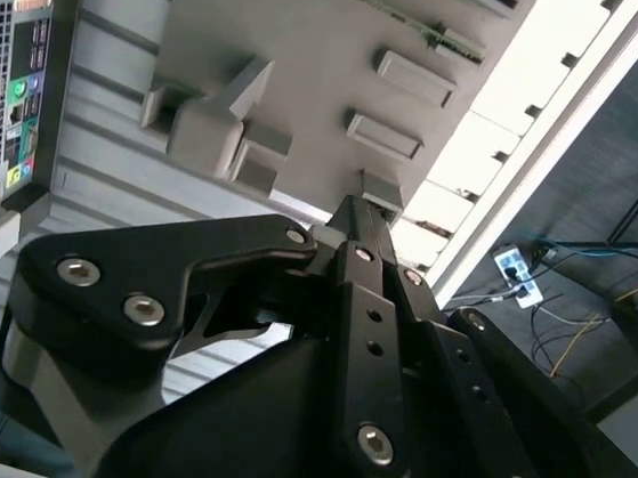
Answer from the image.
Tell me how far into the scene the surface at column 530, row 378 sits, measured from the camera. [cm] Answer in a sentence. From where the picture was taken, the surface at column 530, row 378 is about 10.5 centimetres away.
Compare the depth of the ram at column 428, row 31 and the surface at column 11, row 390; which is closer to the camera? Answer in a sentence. In this photo, of the ram at column 428, row 31 and the surface at column 11, row 390, the one closer to the camera is the surface at column 11, row 390.
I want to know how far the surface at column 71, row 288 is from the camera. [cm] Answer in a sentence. The camera is separated from the surface at column 71, row 288 by 7.1 centimetres.
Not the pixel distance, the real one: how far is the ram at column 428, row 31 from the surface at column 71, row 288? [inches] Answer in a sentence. Between the ram at column 428, row 31 and the surface at column 71, row 288, the distance is 10.8 inches.
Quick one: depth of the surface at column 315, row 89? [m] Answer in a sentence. The camera is separated from the surface at column 315, row 89 by 0.328 metres.
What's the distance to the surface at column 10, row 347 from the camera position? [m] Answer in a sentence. The camera is separated from the surface at column 10, row 347 by 0.079 metres.
